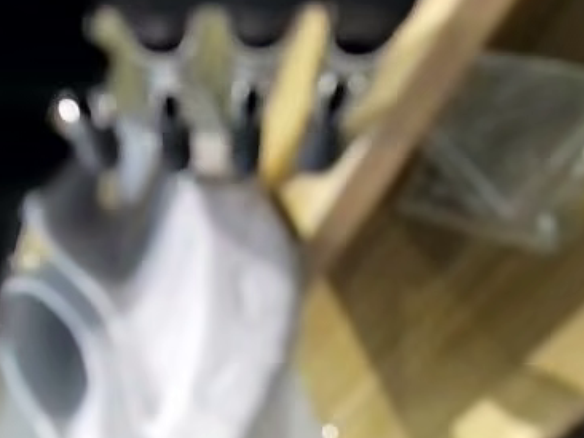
> In this picture, how far from the camera is pixel (281, 42)? No need to be exact. Tell me briefly.
The camera sees pixel (281, 42) at a depth of 10cm.
> please estimate depth for pixel (465, 10)
No need to be exact. Tell me briefly.
The camera is separated from pixel (465, 10) by 15cm.
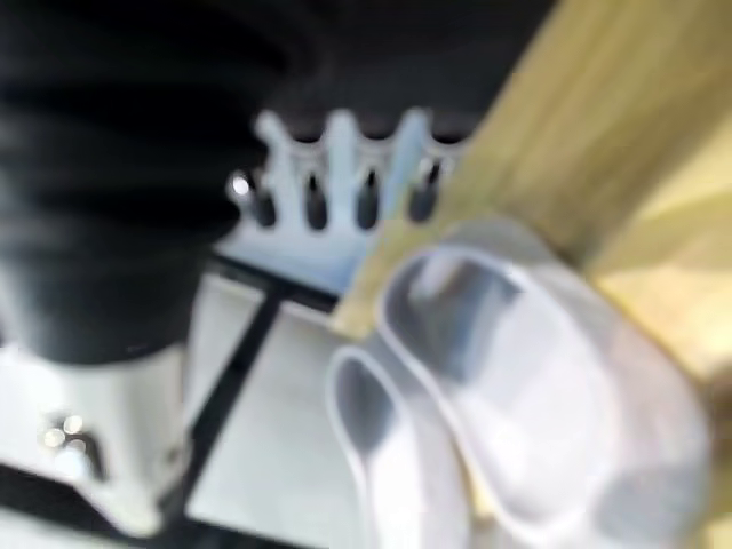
> In this picture, how far from the camera is pixel (673, 302)? No need to be exact. Tell me briefly.
The camera sees pixel (673, 302) at a depth of 12cm.
> please estimate depth for pixel (224, 225)
No need to be exact. Tell me briefly.
The camera is separated from pixel (224, 225) by 7cm.
